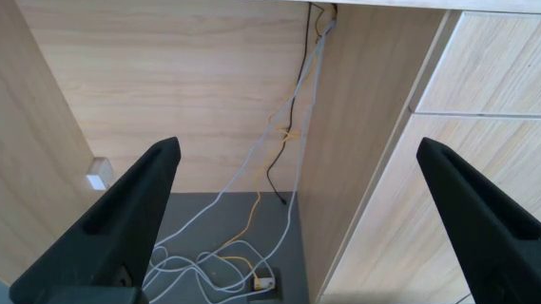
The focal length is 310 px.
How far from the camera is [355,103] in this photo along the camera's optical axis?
0.600m

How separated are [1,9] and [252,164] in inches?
30.63

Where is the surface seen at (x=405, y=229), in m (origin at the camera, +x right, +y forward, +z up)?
(0.253, 0.587, -0.146)

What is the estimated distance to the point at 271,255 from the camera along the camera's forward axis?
1103 millimetres

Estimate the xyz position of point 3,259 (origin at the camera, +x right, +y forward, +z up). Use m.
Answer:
(-0.604, 0.735, -0.244)

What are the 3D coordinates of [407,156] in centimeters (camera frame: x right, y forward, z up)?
(19.3, 44.3, -0.7)

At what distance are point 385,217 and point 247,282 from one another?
2.112 feet

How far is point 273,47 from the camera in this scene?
0.858 m

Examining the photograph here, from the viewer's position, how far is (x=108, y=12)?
31.19 inches

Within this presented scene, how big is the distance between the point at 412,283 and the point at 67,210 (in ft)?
3.205

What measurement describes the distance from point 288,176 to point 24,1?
35.32 inches

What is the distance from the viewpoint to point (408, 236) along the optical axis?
0.605 meters

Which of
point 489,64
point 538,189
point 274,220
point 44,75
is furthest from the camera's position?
point 274,220

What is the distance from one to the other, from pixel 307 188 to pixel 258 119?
0.279m

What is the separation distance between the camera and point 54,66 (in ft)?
2.907

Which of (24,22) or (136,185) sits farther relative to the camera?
(24,22)

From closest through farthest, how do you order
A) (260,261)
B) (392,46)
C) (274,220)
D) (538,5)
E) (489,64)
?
(538,5), (489,64), (392,46), (260,261), (274,220)

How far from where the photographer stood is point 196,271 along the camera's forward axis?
1.063 metres

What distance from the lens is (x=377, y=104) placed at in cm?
48.9

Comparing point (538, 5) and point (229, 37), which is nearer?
point (538, 5)

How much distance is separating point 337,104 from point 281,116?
315mm

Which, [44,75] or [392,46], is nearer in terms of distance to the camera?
[392,46]

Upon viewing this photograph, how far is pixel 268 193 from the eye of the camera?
1265 mm
